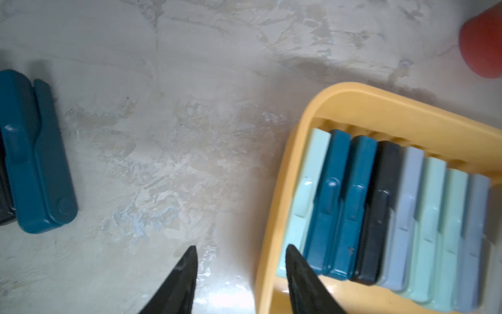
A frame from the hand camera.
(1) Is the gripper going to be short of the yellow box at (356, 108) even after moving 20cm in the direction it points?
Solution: no
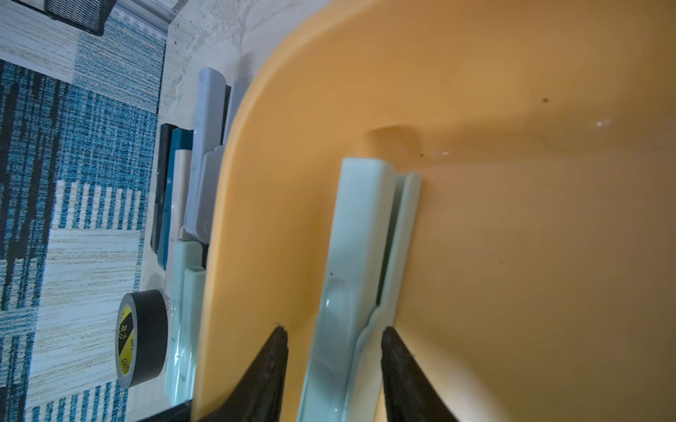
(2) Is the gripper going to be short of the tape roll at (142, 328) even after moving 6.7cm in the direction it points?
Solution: yes
